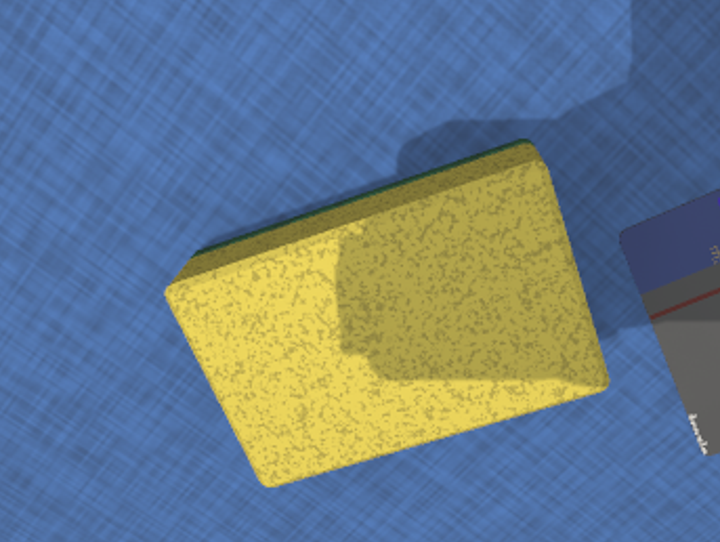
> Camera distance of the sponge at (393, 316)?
215 millimetres
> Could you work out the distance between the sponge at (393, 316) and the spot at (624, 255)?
74 millimetres
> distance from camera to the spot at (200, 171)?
236 millimetres
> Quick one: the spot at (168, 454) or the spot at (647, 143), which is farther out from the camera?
the spot at (168, 454)
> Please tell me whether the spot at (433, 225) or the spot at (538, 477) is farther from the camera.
the spot at (538, 477)
